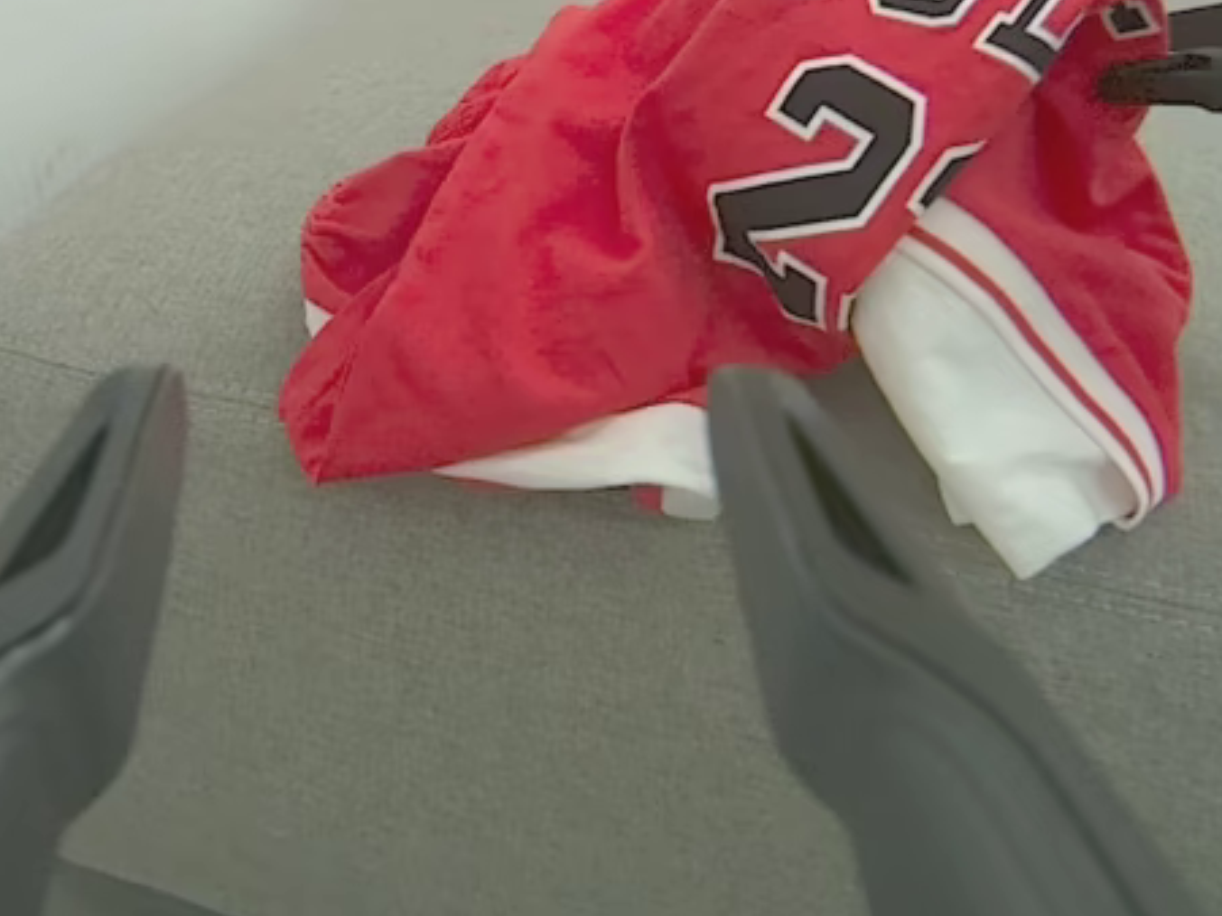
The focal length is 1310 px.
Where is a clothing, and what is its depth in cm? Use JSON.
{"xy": [792, 163], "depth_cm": 35.1}
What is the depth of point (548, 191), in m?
0.39
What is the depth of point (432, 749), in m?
0.42
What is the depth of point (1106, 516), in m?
0.35
